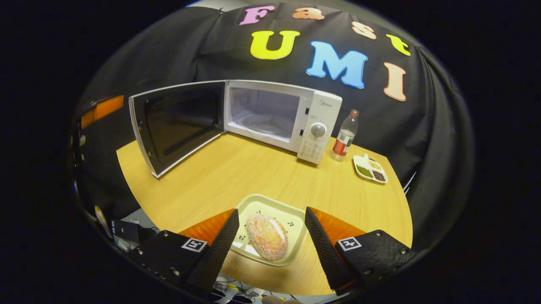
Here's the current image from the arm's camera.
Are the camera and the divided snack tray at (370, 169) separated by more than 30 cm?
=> Yes.
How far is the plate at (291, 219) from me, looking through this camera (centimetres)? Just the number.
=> 30
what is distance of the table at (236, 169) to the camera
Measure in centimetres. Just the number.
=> 45
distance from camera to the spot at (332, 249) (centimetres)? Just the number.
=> 7
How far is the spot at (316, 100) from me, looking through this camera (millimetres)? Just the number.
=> 375
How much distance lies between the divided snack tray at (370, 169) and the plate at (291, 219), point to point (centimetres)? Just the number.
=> 49
